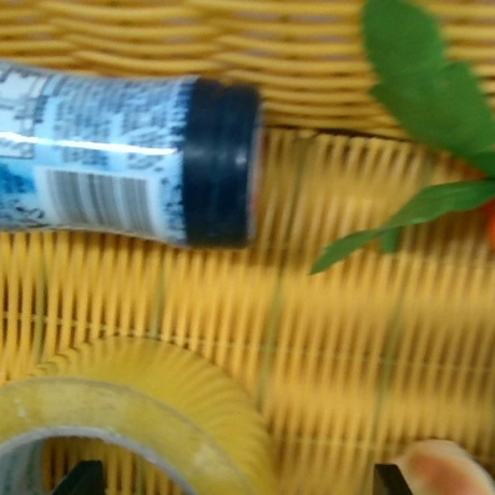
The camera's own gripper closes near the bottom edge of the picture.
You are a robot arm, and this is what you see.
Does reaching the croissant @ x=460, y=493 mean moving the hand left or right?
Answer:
Right.
